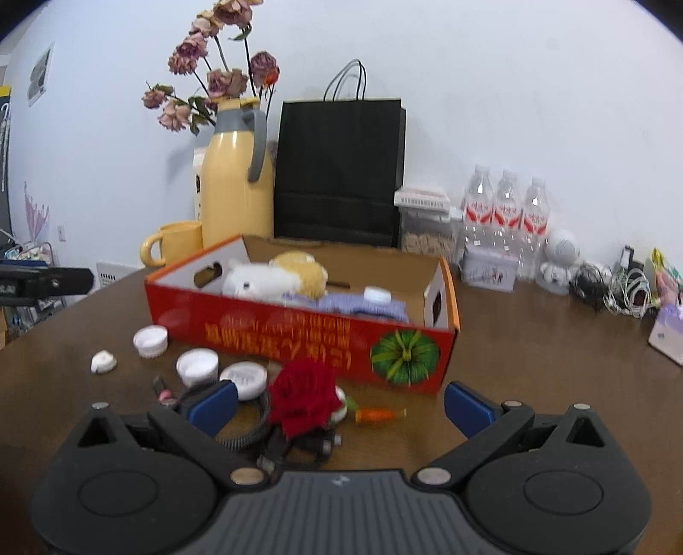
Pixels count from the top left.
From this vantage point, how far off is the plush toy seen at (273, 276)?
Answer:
33.9 centimetres.
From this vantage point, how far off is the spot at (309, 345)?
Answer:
28.2 centimetres.
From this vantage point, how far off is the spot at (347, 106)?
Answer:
51.9 centimetres.
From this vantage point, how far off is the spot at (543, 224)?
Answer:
53.6 centimetres.
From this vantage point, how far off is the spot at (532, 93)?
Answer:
47.3 centimetres.
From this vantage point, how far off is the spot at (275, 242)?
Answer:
49.4 centimetres.
